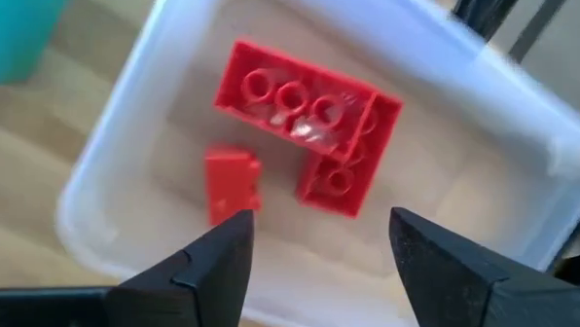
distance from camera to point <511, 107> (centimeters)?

14.1cm, roughly.

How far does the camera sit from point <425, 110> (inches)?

That's 7.4in.

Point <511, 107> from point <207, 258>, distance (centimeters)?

I get 14.7cm.

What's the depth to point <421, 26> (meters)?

Maybe 0.118m.

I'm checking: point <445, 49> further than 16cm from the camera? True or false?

false

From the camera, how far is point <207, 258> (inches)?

I'd estimate 2.8in.

